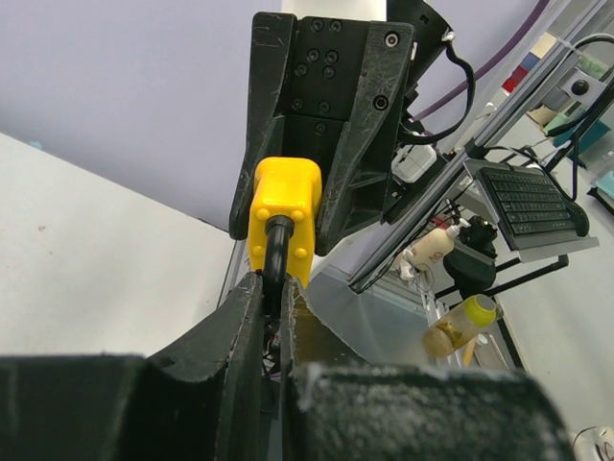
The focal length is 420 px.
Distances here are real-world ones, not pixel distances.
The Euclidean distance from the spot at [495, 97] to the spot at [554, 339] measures 2143 mm.
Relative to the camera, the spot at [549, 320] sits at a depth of 2465 mm.
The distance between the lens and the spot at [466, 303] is 863 mm.
